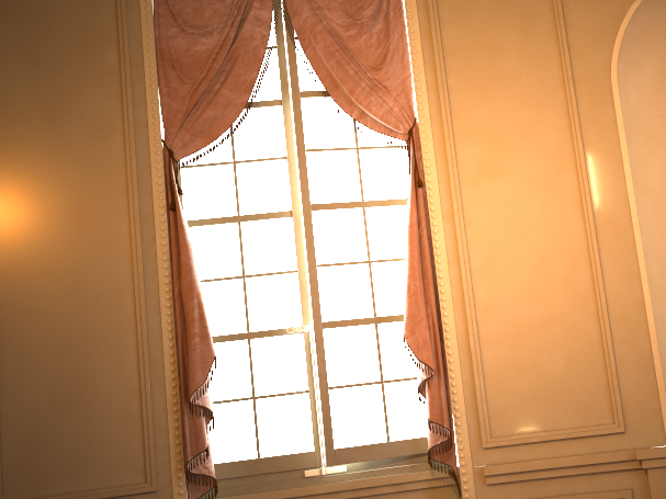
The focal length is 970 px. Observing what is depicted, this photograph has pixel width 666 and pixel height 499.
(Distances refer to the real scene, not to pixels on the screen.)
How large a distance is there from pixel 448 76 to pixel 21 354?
247 cm

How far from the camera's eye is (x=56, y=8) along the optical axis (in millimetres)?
5088

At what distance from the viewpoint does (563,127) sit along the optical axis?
479 cm

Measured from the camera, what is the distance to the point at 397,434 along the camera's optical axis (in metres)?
5.00

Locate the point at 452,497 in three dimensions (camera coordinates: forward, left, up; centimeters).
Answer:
(498, -61, -127)

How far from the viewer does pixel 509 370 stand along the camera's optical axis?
15.6ft

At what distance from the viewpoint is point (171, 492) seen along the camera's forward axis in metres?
4.77

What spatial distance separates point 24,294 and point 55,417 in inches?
23.1

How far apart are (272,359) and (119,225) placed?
1018 mm

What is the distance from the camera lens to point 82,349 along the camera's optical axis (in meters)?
4.80

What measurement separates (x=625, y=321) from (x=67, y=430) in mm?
2658

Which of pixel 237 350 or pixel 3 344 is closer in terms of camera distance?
pixel 3 344

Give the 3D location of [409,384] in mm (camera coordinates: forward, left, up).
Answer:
(5053, -399, -700)

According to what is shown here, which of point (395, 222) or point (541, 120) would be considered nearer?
point (541, 120)

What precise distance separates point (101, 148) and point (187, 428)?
56.8 inches

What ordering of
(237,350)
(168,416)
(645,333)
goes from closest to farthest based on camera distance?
(645,333) < (168,416) < (237,350)

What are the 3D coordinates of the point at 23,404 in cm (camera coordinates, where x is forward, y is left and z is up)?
(467, 139, -70)

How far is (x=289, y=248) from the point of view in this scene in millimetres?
5233

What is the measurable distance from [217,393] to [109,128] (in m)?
1.44

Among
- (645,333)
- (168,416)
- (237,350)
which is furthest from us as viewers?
(237,350)

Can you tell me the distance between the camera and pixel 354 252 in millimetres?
5144

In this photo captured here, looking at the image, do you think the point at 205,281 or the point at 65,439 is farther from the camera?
the point at 205,281

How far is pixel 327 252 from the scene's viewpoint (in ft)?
16.8
